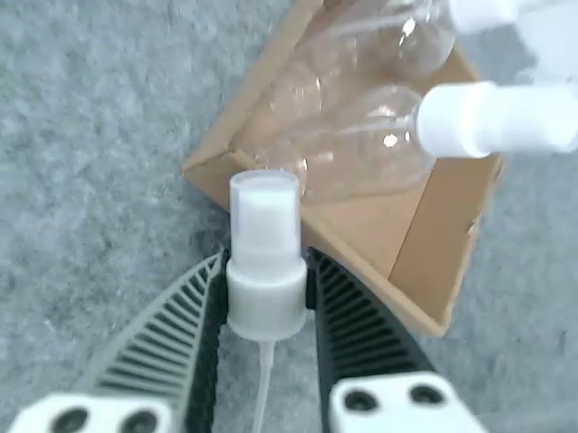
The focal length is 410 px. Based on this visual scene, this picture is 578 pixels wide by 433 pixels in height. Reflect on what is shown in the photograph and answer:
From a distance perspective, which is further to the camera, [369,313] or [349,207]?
[349,207]

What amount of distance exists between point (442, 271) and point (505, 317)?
0.360ft

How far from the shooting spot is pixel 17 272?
0.16 m

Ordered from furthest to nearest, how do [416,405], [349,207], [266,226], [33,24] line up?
[349,207]
[33,24]
[266,226]
[416,405]

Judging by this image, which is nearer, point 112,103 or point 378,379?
point 378,379

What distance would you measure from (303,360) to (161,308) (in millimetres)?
127

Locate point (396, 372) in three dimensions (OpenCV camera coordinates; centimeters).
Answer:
(2.2, 3.0, 8.2)

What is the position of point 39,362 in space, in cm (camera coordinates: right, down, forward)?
(-9.5, 5.4, 15.7)

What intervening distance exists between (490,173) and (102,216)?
0.22 metres

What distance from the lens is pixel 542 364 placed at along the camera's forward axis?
1.053ft

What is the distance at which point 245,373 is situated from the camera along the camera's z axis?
7.73 inches

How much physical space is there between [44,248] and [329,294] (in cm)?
11.8

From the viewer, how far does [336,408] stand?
73 mm

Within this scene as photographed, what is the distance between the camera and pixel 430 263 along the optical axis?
24.2cm

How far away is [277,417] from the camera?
202 mm

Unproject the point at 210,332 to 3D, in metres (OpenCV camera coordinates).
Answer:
(-0.019, 0.028, 0.102)

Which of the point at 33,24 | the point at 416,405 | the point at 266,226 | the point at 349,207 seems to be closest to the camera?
the point at 416,405

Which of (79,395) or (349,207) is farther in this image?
(349,207)

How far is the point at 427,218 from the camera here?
0.27 metres

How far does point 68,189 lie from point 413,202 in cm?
20.3

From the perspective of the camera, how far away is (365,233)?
249 millimetres

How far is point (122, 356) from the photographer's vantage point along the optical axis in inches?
3.45

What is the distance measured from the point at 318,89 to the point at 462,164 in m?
0.12
